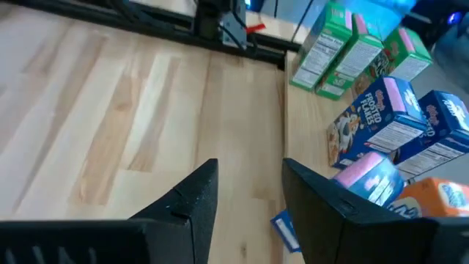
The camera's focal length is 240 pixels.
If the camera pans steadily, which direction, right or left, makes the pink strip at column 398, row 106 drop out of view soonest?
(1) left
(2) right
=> (1)
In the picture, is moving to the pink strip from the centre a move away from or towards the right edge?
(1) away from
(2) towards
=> (2)
